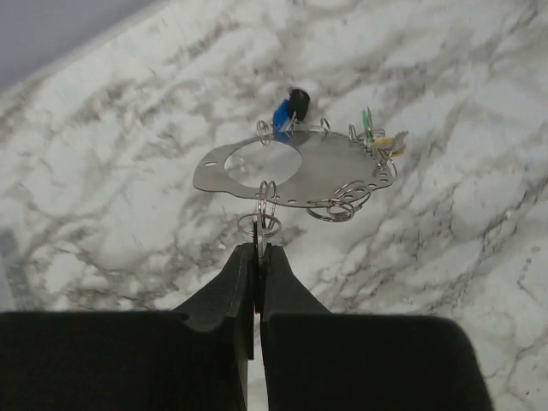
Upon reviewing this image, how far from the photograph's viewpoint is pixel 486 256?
307 mm

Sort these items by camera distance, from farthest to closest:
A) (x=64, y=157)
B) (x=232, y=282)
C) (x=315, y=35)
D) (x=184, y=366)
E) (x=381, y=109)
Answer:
(x=64, y=157) > (x=315, y=35) > (x=381, y=109) > (x=232, y=282) > (x=184, y=366)

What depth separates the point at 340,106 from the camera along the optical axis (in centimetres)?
35.0

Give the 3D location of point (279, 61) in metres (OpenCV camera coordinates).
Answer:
(0.003, -0.164, 0.370)

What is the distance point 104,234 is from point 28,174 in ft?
0.458

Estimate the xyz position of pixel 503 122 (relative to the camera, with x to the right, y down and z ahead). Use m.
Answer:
(0.216, -0.083, 0.317)

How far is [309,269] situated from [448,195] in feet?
0.497

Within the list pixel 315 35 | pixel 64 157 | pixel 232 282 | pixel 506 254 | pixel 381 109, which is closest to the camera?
pixel 232 282

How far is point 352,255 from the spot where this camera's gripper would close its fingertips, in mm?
201

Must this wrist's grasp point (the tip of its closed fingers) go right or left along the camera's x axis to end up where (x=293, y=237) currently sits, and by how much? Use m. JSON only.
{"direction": "right", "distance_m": 0.024}

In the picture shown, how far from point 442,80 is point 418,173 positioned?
98 millimetres

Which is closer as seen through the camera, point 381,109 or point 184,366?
point 184,366

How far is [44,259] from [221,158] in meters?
0.251

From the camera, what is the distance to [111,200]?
392 millimetres

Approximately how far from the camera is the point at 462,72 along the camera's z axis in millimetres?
330

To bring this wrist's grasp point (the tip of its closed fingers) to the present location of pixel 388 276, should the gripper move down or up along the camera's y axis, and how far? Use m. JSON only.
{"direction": "down", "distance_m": 0.046}

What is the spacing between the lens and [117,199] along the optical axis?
15.37 inches

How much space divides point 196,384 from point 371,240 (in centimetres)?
29.7

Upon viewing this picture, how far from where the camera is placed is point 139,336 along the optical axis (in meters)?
0.032

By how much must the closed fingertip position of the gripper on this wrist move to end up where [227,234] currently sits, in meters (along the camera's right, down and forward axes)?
(-0.046, 0.007, 0.210)

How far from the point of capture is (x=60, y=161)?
0.413 metres

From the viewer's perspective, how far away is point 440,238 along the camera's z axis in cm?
31.6

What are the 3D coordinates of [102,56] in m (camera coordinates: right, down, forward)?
(-0.220, -0.194, 0.419)

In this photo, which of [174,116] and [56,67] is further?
[56,67]

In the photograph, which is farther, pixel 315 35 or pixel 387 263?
pixel 315 35

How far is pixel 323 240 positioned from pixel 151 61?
0.974ft

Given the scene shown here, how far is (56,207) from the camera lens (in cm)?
40.7
